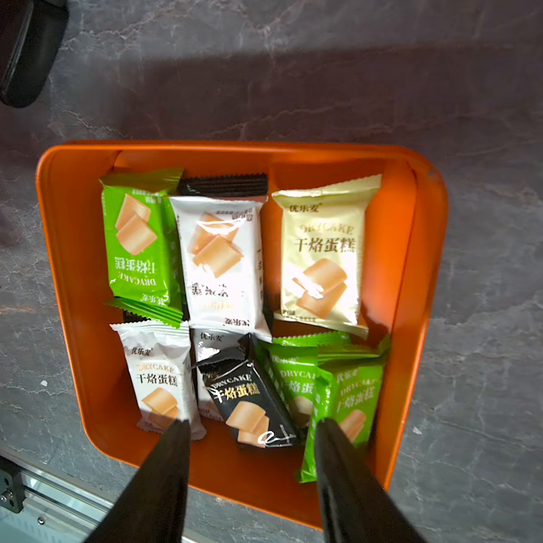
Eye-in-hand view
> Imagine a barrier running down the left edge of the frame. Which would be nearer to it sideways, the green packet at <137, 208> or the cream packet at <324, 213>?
the green packet
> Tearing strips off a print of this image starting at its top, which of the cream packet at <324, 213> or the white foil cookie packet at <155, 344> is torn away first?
the cream packet
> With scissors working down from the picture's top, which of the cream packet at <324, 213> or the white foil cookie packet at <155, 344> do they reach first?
the cream packet
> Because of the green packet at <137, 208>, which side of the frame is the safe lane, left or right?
right
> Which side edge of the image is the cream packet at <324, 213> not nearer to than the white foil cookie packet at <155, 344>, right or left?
left
